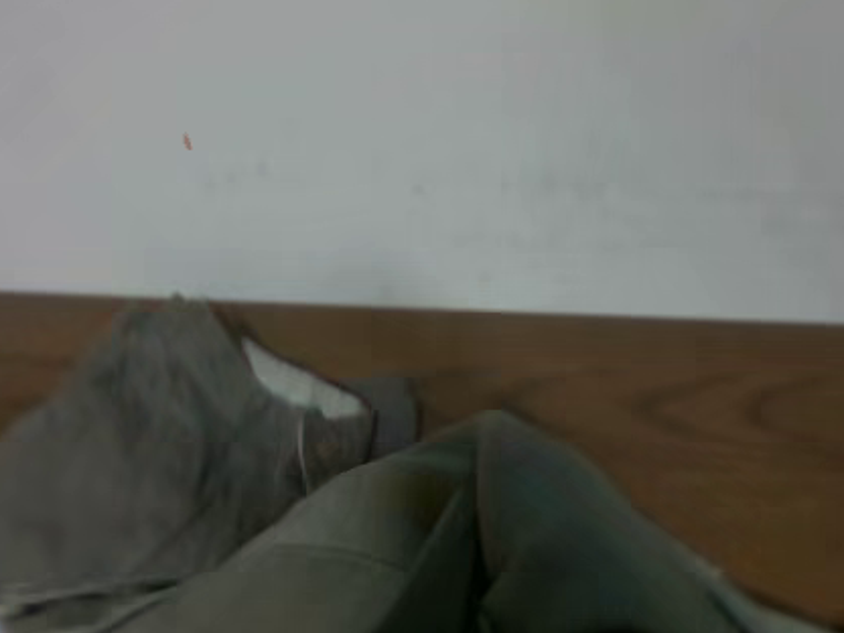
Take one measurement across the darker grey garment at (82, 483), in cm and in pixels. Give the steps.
True size ≈ 12.9 cm
Opposite edges: (31, 411), (149, 579)
Apparent size = √((149 − 31)² + (579 − 411)²) = 205 px
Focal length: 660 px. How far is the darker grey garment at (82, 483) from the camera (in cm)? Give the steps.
Depth = focal length × true size / apparent size = 660 × 12.9 / 205 = 41.5 cm
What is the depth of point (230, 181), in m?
0.528
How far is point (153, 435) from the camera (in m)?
0.439
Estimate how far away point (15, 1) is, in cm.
43.5
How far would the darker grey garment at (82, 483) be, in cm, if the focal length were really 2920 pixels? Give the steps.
Depth = focal length × true size / apparent size = 2920 × 12.9 / 205 = 183.7 cm
